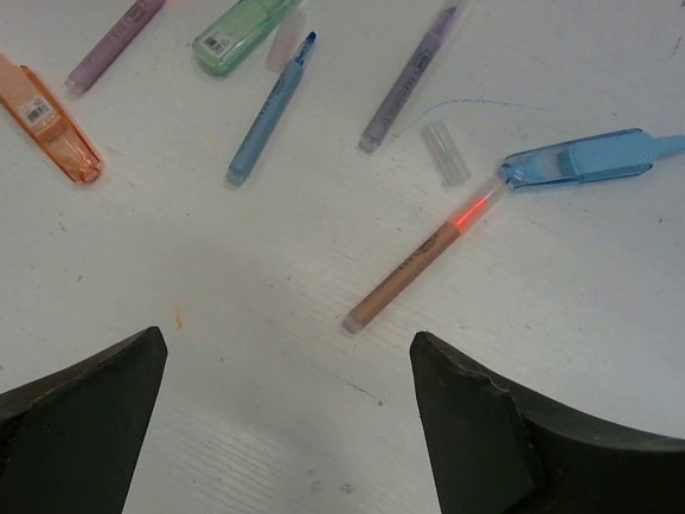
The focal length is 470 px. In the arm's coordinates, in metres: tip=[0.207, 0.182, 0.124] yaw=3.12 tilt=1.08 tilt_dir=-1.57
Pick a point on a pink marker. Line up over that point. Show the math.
Pink marker: at (85, 74)
Spot straight below the gripper: (301, 360)
Gap right in the picture ~ -0.132 m
Gap up in the picture ~ 0.168 m
Picture right, in the arm's axes = (cos(yaw), sin(yaw)) = (cos(3.12), sin(3.12)) = (-1.000, 0.022)
Picture up, in the arm's axes = (-sin(yaw), cos(yaw)) = (-0.022, -1.000)
Move = gap right * picture right + gap up * picture up = -0.132 * (-1.000, 0.022) + 0.168 * (-0.022, -1.000) = (0.128, -0.171) m
Goal = tip + move = (0.207, 0.182) + (0.128, -0.171) = (0.335, 0.011) m
Length of the move = sqrt(0.128**2 + (-0.171)**2) = 0.214 m
Lined up already (within 0.02 m)? 0.214 >= 0.02, so no
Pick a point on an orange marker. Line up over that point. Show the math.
Orange marker: at (19, 91)
Spot straight below the gripper: (301, 360)
Gap right in the picture ~ -0.167 m
Gap up in the picture ~ 0.154 m
Picture right, in the arm's axes = (cos(yaw), sin(yaw)) = (cos(3.12), sin(3.12)) = (-1.000, 0.022)
Picture up, in the arm's axes = (-sin(yaw), cos(yaw)) = (-0.022, -1.000)
Move = gap right * picture right + gap up * picture up = -0.167 * (-1.000, 0.022) + 0.154 * (-0.022, -1.000) = (0.164, -0.158) m
Goal = tip + move = (0.207, 0.182) + (0.164, -0.158) = (0.371, 0.024) m
Length of the move = sqrt(0.164**2 + (-0.158)**2) = 0.228 m
Lined up already (within 0.02 m)? 0.228 >= 0.02, so no
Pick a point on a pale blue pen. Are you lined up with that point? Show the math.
Pale blue pen: at (286, 85)
Spot straight below the gripper: (301, 360)
Gap right in the picture ~ -0.010 m
Gap up in the picture ~ 0.160 m
Picture right, in the arm's axes = (cos(yaw), sin(yaw)) = (cos(3.12), sin(3.12)) = (-1.000, 0.022)
Picture up, in the arm's axes = (-sin(yaw), cos(yaw)) = (-0.022, -1.000)
Move = gap right * picture right + gap up * picture up = -0.010 * (-1.000, 0.022) + 0.160 * (-0.022, -1.000) = (0.006, -0.160) m
Goal = tip + move = (0.207, 0.182) + (0.006, -0.160) = (0.213, 0.022) m
Length of the move = sqrt(0.006**2 + (-0.160)**2) = 0.160 m
Lined up (within 0.02 m)? 0.160 >= 0.02, so no
